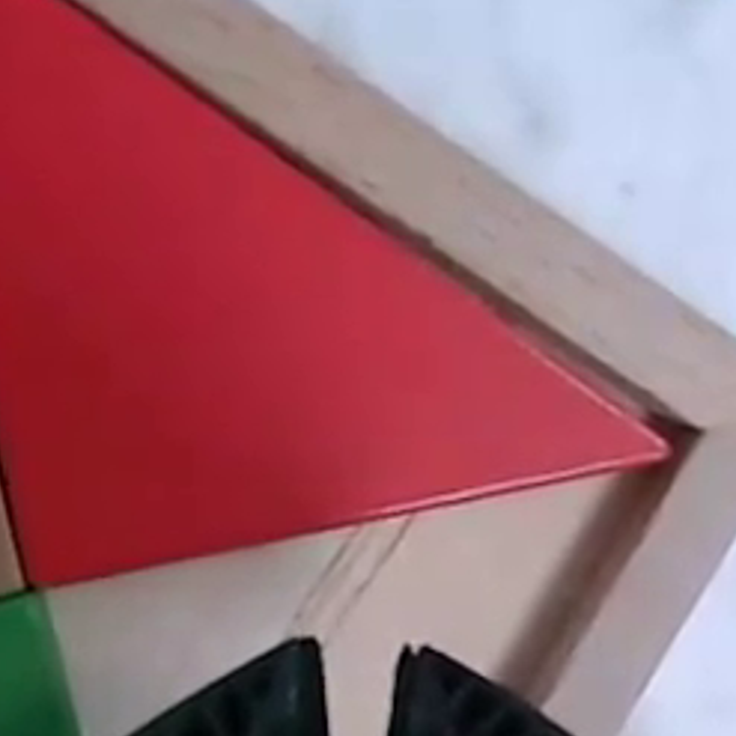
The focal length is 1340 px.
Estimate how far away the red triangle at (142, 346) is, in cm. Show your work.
Actual size ≈ 4.5 cm
Edge pixels: (15, 522), (281, 156)
Size in the image = √((281 − 15)² + (522 − 156)²) = 452 px
Distance from the camera = focal length × actual size / size in the image = 1340 × 4.5 / 452 = 13.3 cm
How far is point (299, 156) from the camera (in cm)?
13.5
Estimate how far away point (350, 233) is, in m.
0.137
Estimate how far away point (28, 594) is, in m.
0.133
